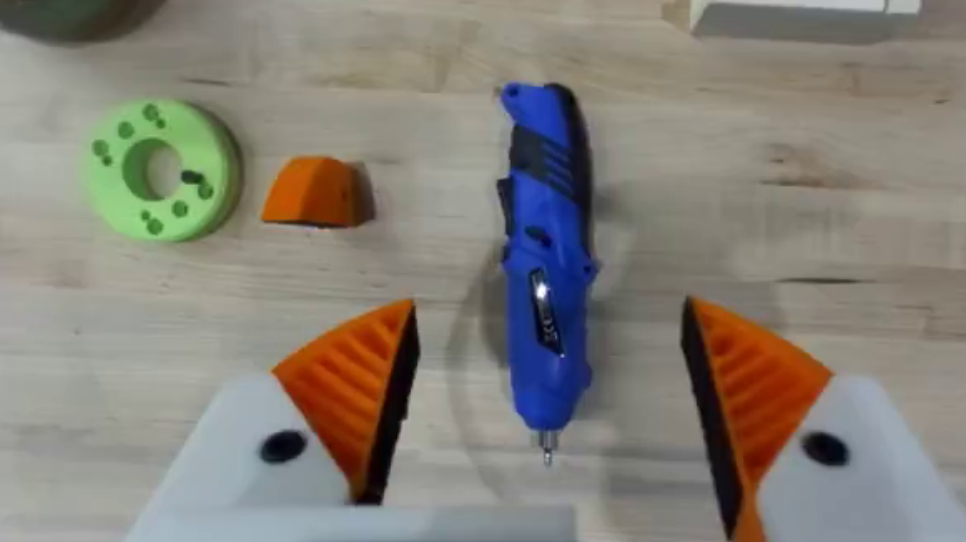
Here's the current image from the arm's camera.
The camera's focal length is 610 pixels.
<question>Judging by the image, how wide do you think the green holed disc seen at column 148, row 125 is, in cm? Digits only.</question>
<answer>9.0</answer>
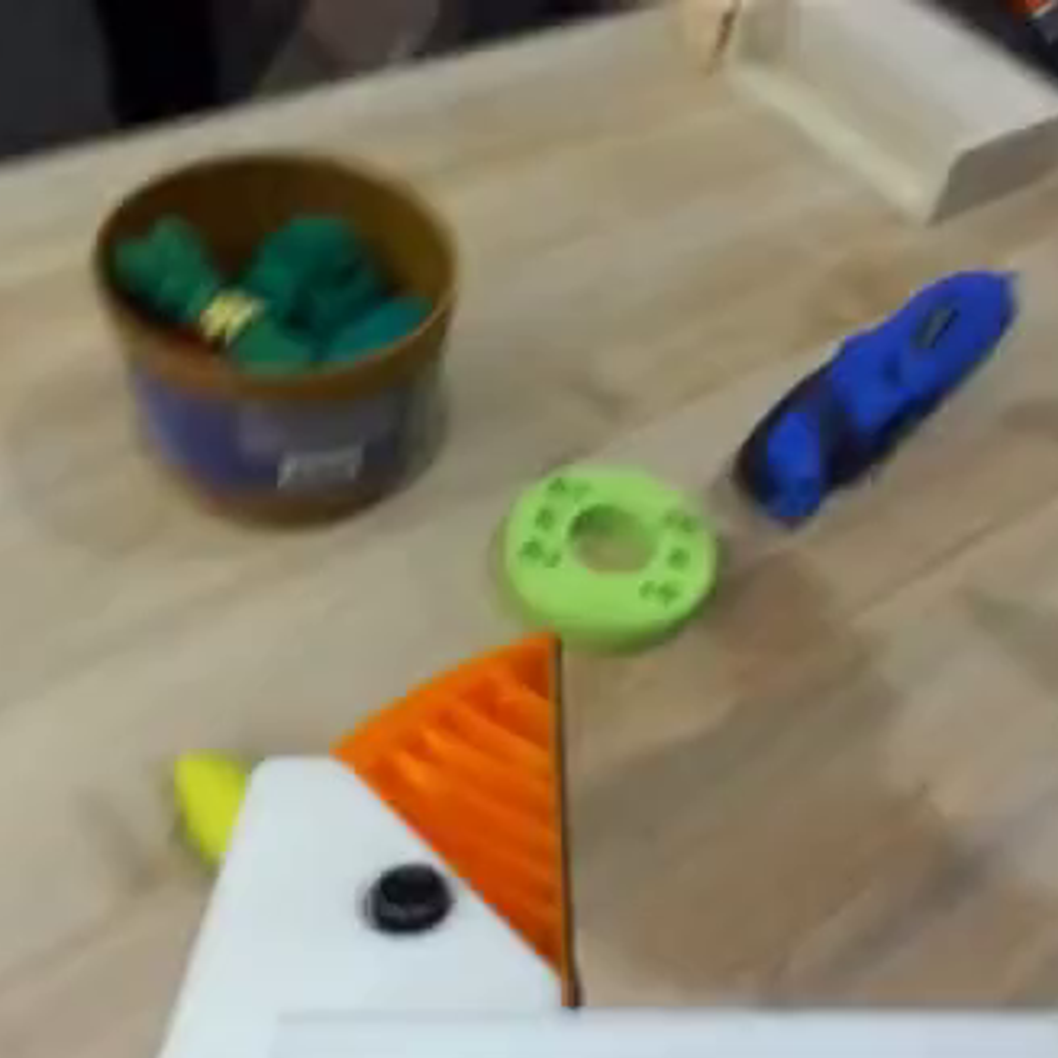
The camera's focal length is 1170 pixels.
<question>Judging by the image, how wide do you think the bucket seen at column 298, row 446 is, in cm? Digits only.</question>
<answer>13.3</answer>
